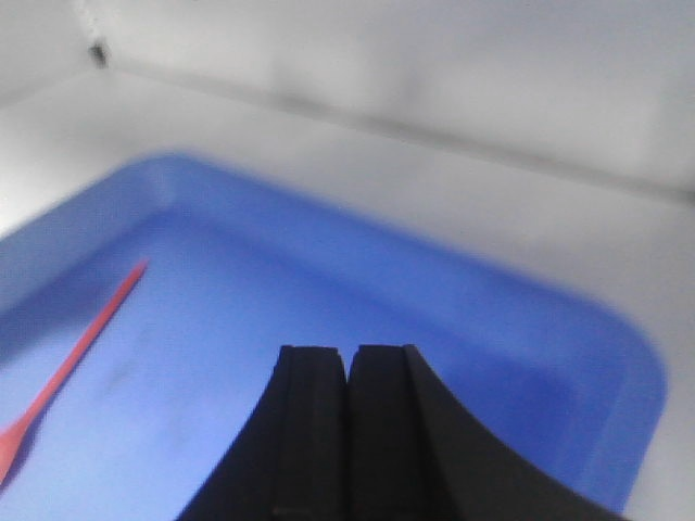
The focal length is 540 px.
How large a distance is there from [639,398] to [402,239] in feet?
0.401

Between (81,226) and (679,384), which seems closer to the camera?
(679,384)

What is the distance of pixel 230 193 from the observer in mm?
336

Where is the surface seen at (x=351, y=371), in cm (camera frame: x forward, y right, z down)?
(10.7, 0.1, 2.5)

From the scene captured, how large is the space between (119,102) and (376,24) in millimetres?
276

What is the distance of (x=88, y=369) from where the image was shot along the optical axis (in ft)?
0.870

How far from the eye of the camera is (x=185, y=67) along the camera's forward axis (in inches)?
21.68

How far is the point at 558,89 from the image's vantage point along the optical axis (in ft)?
1.073

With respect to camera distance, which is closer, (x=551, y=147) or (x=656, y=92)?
(x=656, y=92)

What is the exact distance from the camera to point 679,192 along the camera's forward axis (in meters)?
0.317

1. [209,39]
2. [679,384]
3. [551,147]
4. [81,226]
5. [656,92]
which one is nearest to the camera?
[679,384]

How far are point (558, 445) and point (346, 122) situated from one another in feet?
1.000

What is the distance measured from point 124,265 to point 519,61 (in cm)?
26.9

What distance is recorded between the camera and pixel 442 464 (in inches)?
3.08

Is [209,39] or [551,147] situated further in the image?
[209,39]

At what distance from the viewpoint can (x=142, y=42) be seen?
574mm

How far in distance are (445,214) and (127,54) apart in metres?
0.447

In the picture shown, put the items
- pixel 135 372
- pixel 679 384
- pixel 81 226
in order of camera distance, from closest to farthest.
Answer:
pixel 679 384 < pixel 135 372 < pixel 81 226

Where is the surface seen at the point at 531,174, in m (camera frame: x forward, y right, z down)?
(0.359, 0.124, -0.046)

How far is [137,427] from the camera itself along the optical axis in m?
0.239

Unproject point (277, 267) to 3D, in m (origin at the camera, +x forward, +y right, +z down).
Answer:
(0.305, -0.039, 0.014)

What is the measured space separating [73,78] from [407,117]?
388 mm

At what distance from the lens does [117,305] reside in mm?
297
